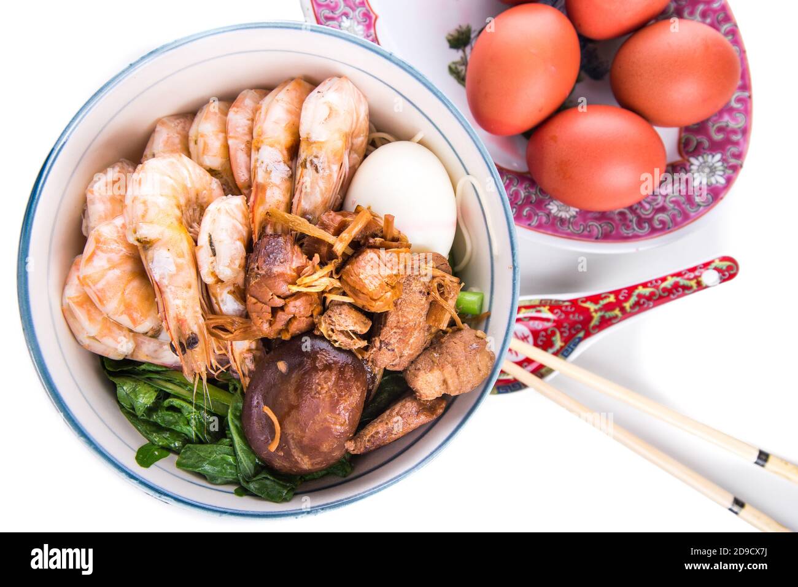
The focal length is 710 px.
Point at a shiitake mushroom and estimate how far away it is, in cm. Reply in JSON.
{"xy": [304, 404], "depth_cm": 25.4}
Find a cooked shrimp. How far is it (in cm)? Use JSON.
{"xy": [172, 247], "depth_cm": 25.0}
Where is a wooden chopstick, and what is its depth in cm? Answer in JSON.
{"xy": [650, 452], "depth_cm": 33.1}
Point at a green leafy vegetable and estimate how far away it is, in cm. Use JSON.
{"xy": [200, 430], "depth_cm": 28.1}
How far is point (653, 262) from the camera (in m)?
0.34
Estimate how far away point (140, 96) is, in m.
0.27
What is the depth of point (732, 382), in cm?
36.7
